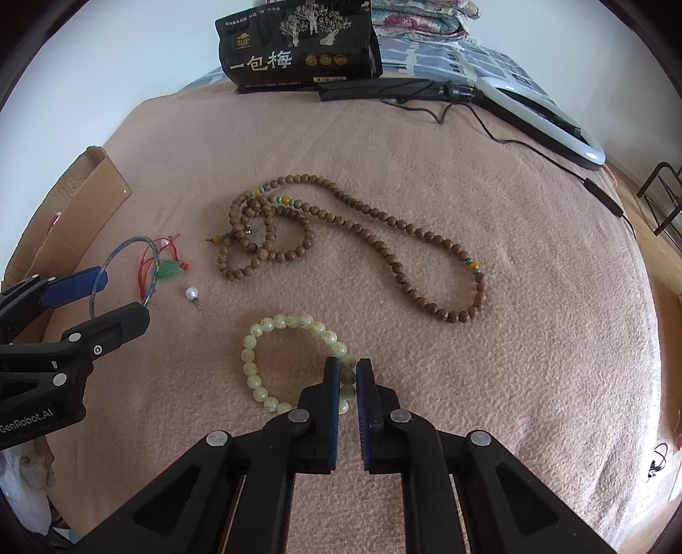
The depth of the point at [533, 357] is 12.7 centimeters.
Seen from the camera, the point at [321, 413] lies at a depth of 8.0 centimeters.
The actual distance between the point at [291, 99] and the point at [321, 413] is close to 35.6 centimeters.
The image puts the point at [291, 99] at a depth of 26.8 centimeters.
